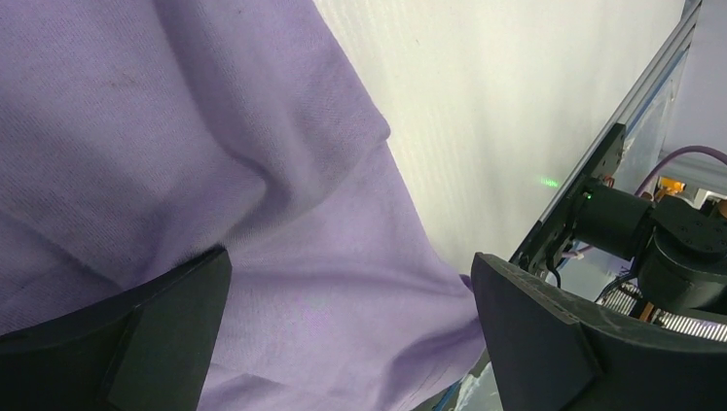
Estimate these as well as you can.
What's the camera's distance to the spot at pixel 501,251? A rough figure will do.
~36 centimeters.
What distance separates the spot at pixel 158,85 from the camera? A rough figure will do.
~11 centimeters.
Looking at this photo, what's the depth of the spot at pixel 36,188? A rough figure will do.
~10 centimeters.
